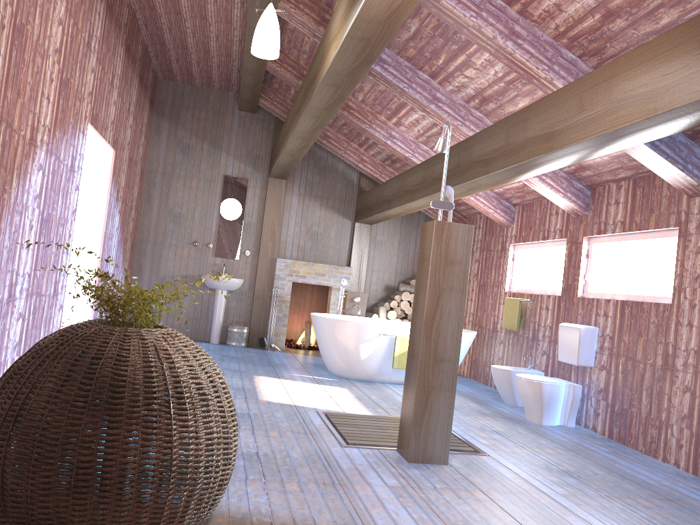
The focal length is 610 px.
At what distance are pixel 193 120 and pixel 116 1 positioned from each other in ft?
10.3

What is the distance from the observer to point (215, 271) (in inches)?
345

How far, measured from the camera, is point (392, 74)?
5425 millimetres

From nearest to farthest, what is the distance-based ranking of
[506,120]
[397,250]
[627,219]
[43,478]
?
[43,478] → [506,120] → [627,219] → [397,250]

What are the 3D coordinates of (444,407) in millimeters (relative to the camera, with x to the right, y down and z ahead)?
(578, 886, 3698)

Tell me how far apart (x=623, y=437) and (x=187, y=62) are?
21.5 ft

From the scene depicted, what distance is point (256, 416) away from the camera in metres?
4.38

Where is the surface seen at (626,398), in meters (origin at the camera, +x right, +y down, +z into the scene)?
(2.25, 1.10, 4.93)

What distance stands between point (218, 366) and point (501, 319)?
336cm

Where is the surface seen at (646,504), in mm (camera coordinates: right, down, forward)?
(1651, 1347, 3378)

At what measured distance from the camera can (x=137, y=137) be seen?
7553 mm

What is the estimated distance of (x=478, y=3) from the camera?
156 inches

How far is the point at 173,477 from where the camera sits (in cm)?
209

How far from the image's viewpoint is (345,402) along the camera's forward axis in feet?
17.5

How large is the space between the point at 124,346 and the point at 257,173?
6929 millimetres

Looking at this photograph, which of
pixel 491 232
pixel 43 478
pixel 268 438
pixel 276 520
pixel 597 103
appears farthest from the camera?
pixel 491 232

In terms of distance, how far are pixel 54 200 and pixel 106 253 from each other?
2.22 meters

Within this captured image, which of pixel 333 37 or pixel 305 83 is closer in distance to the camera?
pixel 333 37

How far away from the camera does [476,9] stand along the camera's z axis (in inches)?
155

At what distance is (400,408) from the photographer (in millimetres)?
5334

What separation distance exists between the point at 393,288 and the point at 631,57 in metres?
6.44

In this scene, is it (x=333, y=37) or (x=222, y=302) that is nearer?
(x=333, y=37)
